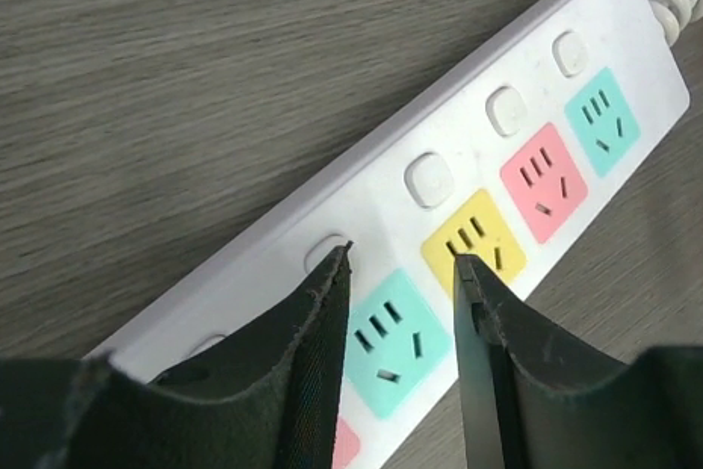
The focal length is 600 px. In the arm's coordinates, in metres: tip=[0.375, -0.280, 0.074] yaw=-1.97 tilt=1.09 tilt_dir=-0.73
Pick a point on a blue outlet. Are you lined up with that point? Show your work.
Blue outlet: pixel (398, 341)
Going straight down, the gripper lands at: (311, 264)
Gap right in the image ≈ 0.016 m
Gap up in the image ≈ -0.023 m
Image right, in the arm's axes = (cos(yaw), sin(yaw)) = (cos(-1.97), sin(-1.97)) = (-0.389, -0.921)
Image up, in the arm's axes = (-sin(yaw), cos(yaw)) = (0.921, -0.389)
Move = gap right × image right + gap up × image up = 0.016 × (-0.389, -0.921) + (-0.023) × (0.921, -0.389) = (-0.027, -0.006) m
Target = tip + move = (0.375, -0.280) + (-0.027, -0.006) = (0.348, -0.286) m
Length of the move = √((-0.027)² + (-0.006)²) = 0.028 m
Lined up (within 0.02 m)? 0.028 ≥ 0.02, so no
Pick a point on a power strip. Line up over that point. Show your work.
Power strip: pixel (496, 167)
Going straight down, the gripper lands at: (311, 264)
Gap right in the image ≈ 0.054 m
Gap up in the image ≈ 0.032 m
Image right, in the arm's axes = (cos(yaw), sin(yaw)) = (cos(-1.97), sin(-1.97)) = (-0.389, -0.921)
Image up, in the arm's axes = (-sin(yaw), cos(yaw)) = (0.921, -0.389)
Move = gap right × image right + gap up × image up = 0.054 × (-0.389, -0.921) + 0.032 × (0.921, -0.389) = (0.008, -0.062) m
Target = tip + move = (0.375, -0.280) + (0.008, -0.062) = (0.383, -0.342) m
Length of the move = √(0.008² + (-0.062)²) = 0.063 m
Lined up to begin with (within 0.02 m)? 0.063 ≥ 0.02, so no
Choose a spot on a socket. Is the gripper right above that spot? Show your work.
Socket: pixel (543, 180)
Going straight down, the gripper lands at: (311, 264)
Gap right in the image ≈ 0.076 m
Gap up in the image ≈ 0.030 m
Image right, in the arm's axes = (cos(yaw), sin(yaw)) = (cos(-1.97), sin(-1.97)) = (-0.389, -0.921)
Image up, in the arm's axes = (-sin(yaw), cos(yaw)) = (0.921, -0.389)
Move = gap right × image right + gap up × image up = 0.076 × (-0.389, -0.921) + 0.030 × (0.921, -0.389) = (-0.002, -0.082) m
Target = tip + move = (0.375, -0.280) + (-0.002, -0.082) = (0.373, -0.362) m
Length of the move = √((-0.002)² + (-0.082)²) = 0.082 m
Lined up (within 0.02 m)? 0.082 ≥ 0.02, so no
